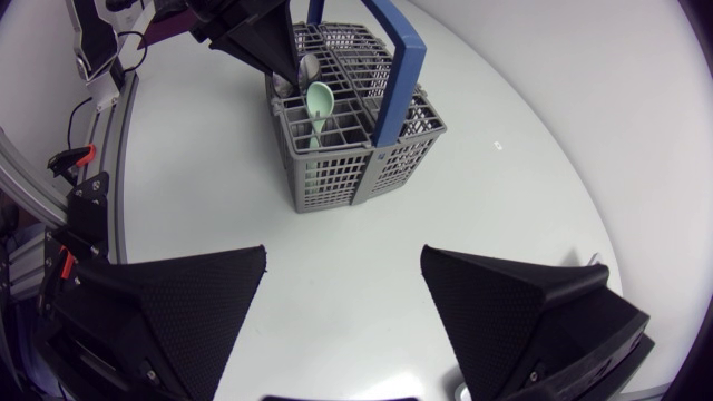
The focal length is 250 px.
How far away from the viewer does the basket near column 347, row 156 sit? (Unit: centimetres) 20.0
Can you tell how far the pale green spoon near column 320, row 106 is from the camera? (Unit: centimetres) 20.5
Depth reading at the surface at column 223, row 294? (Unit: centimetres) 6.8
